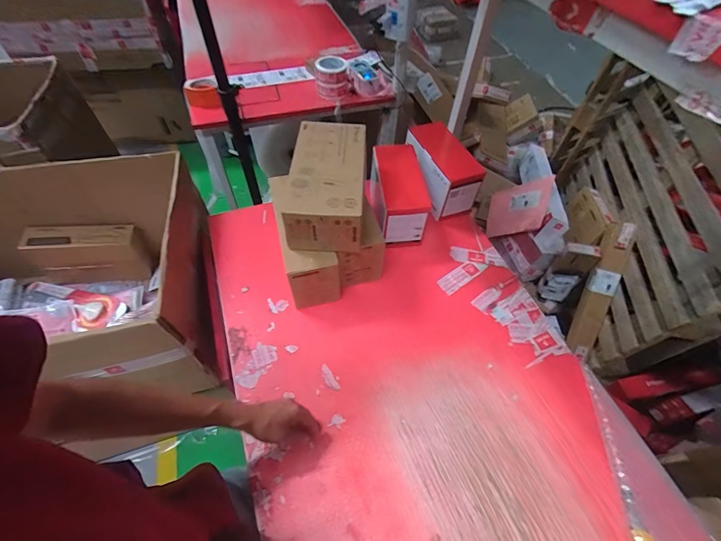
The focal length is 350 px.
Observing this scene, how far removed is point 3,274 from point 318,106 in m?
1.099

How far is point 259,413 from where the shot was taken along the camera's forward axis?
0.552m

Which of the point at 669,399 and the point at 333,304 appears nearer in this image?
the point at 333,304

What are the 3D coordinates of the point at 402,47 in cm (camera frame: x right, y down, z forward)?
(14.2, -76.1, 117.7)

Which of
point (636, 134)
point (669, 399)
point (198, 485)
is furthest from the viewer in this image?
point (636, 134)

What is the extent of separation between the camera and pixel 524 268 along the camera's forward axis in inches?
73.95

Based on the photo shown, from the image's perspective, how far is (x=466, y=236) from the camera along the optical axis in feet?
3.175

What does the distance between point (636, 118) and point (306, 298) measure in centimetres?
204.1

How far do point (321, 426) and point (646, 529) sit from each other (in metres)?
0.575

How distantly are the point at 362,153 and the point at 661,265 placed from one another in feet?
4.693

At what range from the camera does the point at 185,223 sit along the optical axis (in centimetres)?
104.3

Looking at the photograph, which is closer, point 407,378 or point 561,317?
point 407,378

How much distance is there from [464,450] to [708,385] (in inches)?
66.26

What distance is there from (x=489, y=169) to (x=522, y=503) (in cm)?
194.3

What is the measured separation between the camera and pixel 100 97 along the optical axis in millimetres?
2160

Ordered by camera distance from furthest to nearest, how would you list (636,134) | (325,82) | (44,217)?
1. (636,134)
2. (325,82)
3. (44,217)

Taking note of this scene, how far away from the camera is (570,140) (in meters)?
2.156

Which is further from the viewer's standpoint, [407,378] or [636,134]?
[636,134]

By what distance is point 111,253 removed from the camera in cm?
103.2

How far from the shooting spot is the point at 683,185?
1382mm

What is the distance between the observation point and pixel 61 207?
965 millimetres

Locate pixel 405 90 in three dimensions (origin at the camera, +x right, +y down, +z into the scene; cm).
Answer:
(17.3, -69.3, 132.5)

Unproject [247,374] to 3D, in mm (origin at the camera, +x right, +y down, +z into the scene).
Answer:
(-236, 217, 719)
